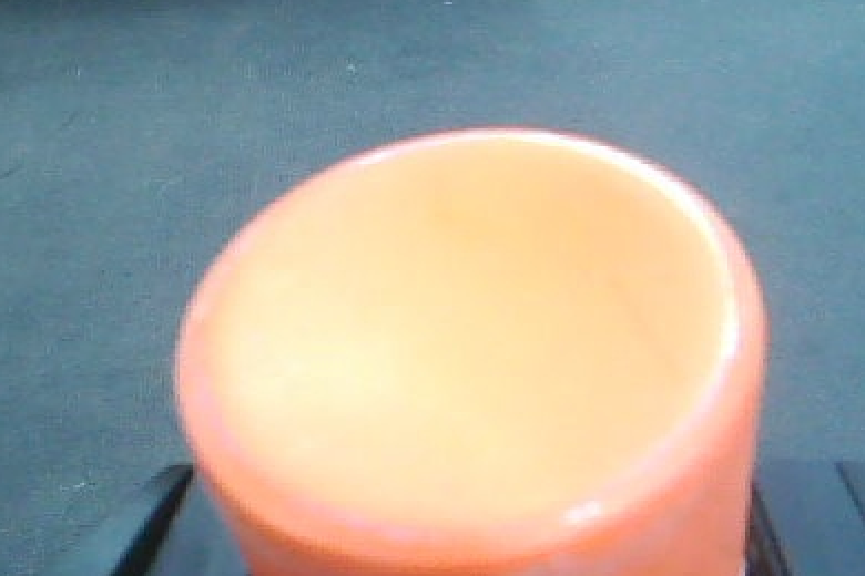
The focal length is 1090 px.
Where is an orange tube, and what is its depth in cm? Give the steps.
Pixel: (482, 406)
Edges: (196, 465), (752, 465)
Apparent size = 752 - 196 = 556 px
True size ≈ 4.3 cm
Distance from the camera = focal length * true size / apparent size = 1090 * 4.3 / 556 = 8.4 cm
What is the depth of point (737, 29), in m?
0.849
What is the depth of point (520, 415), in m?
0.083
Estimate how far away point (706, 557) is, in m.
0.085
